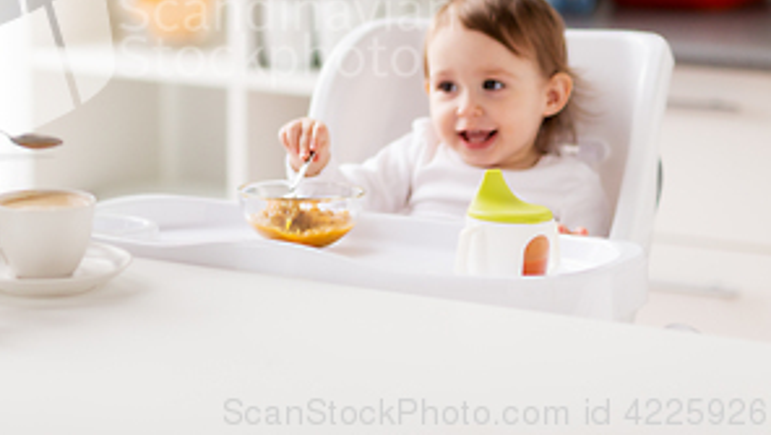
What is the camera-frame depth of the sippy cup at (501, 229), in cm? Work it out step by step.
Opposite edges: (499, 169), (499, 276)
Real span across the line of sight: about 8.8 cm
Apparent span = 276 - 169 = 107 px
Focal length: about 2860 px
Depth = focal length * real span / apparent span = 2860 * 8.8 / 107 = 235.2 cm
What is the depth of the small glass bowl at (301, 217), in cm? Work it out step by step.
Opposite edges: (240, 191), (361, 209)
Real span across the line of sight: about 10.4 cm
Apparent span = sqrt((361 - 240)^2 + (209 - 191)^2) = 122 px
Depth = focal length * real span / apparent span = 2860 * 10.4 / 122 = 243.8 cm
